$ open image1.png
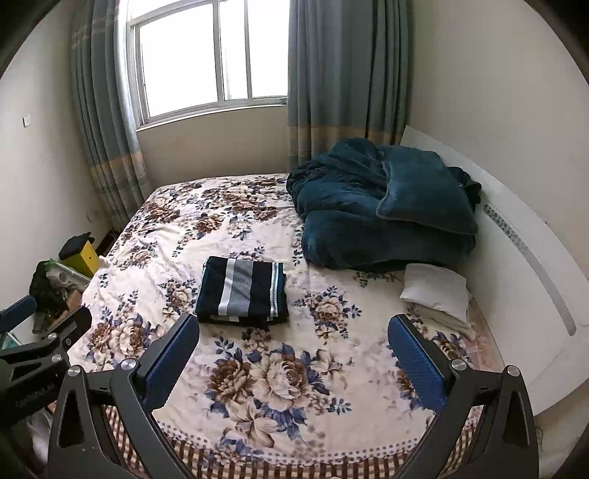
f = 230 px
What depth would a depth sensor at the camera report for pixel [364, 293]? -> Estimated at 0.815 m.
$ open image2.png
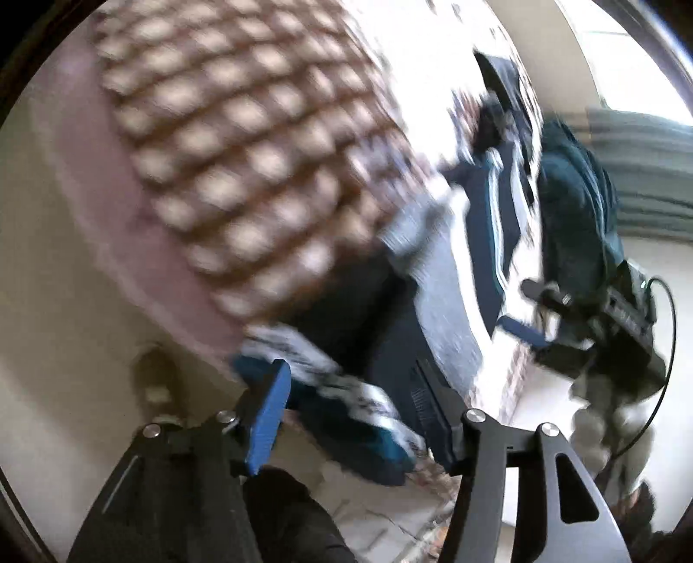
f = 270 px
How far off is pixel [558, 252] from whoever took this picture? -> Maybe 0.731 m.
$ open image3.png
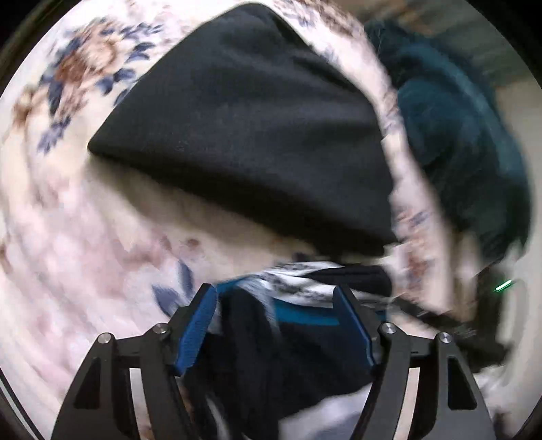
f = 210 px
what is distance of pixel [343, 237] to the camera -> 0.168 m.
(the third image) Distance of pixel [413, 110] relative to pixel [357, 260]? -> I'd say 0.448 m.
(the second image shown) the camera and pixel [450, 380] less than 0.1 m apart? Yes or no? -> no
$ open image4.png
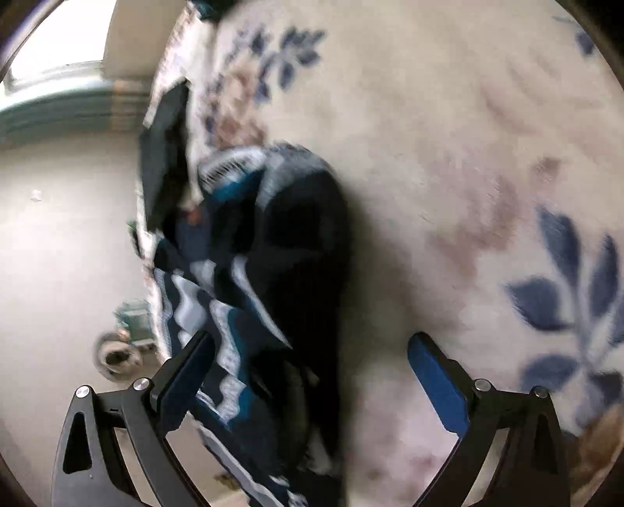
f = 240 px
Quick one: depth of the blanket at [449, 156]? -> Roughly 0.075 m.
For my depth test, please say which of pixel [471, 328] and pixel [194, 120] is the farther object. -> I'd go with pixel [194, 120].
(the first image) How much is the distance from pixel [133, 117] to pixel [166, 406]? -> The distance is about 1.980 m.
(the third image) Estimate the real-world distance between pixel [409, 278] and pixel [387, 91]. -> Around 0.487 m, point to point.
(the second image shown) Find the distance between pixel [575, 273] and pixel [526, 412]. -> ~0.580 m
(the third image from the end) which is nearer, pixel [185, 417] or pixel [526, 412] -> Pixel [185, 417] is closest.
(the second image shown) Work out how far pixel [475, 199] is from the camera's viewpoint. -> It's about 0.247 m away.
